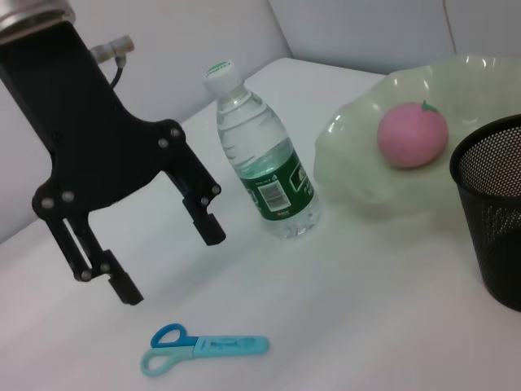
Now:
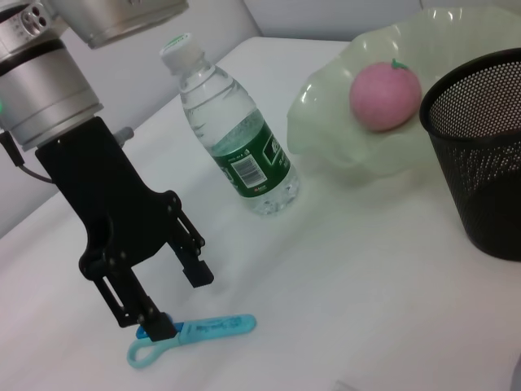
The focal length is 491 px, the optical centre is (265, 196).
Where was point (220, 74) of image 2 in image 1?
[255, 100]
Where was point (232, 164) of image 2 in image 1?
[259, 188]
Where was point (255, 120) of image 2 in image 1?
[284, 148]
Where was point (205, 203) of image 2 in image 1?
[226, 219]
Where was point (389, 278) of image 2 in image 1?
[404, 317]
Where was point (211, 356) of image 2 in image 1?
[222, 373]
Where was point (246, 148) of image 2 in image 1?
[274, 174]
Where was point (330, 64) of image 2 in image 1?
[360, 98]
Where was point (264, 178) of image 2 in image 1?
[288, 204]
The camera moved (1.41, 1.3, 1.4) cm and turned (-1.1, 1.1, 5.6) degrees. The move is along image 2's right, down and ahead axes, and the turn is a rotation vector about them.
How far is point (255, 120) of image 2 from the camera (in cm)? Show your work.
Same point in image 1: (284, 148)
Lens distortion: small
With the camera's turn undone = (284, 148) rotated by (1.1, -1.1, -5.6) degrees = (269, 137)
Shift in y = 137 - 120 = 17 px
Pixels from centre = 137 - 196 = -59 px
Depth = (focal length · move down - pixels from centre · move ahead) / shift = (491 · 1.3 - (-59) · 1.4) / 17 = (638.3 - (-82.6)) / 17 = 720.9 / 17 = 42.4 cm
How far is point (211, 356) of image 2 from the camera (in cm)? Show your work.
Same point in image 1: (222, 373)
Lens distortion: small
With the camera's turn undone = (222, 373) rotated by (1.1, -1.1, -5.6) degrees = (230, 366)
Shift in x = 230 - 211 = 19 px
Pixels from centre = 230 - 265 = -35 px
Depth = (focal length · move right - pixels from centre · move ahead) / shift = (491 · 1.41 - (-35) · 1.4) / 19 = (692.31 - (-49)) / 19 = 741.31 / 19 = 39.0 cm
